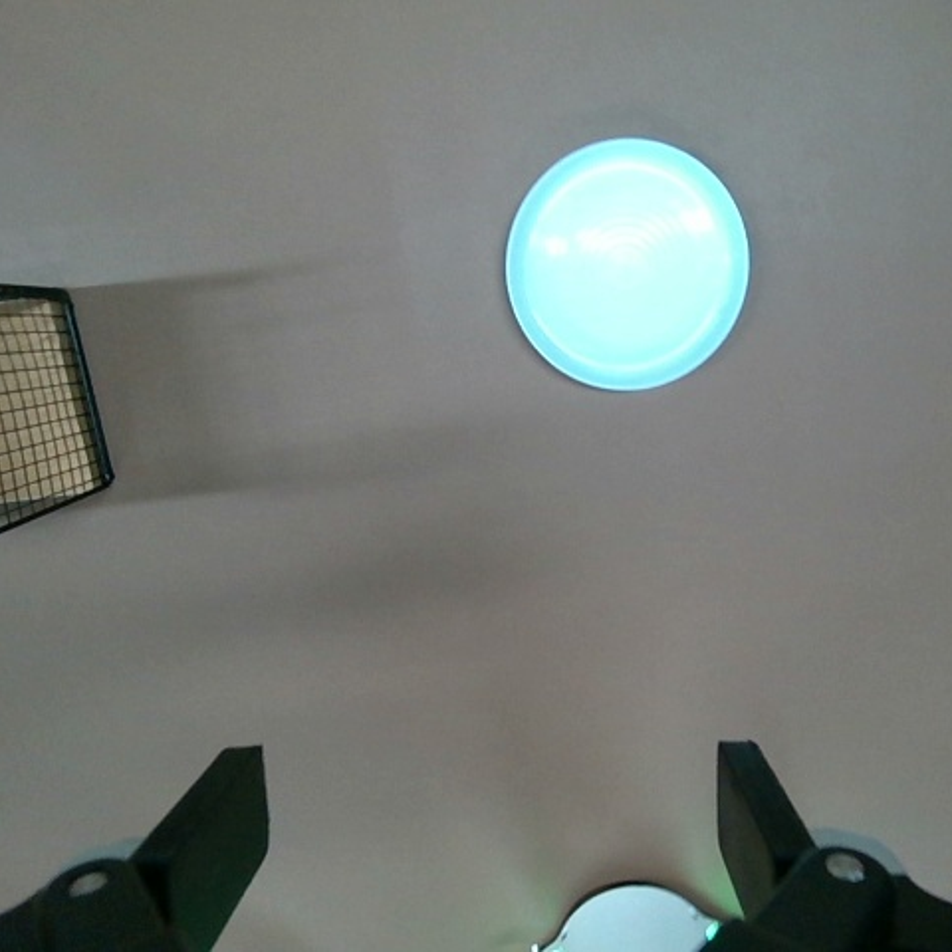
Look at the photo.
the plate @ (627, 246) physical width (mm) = 187
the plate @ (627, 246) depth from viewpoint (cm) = 59.3
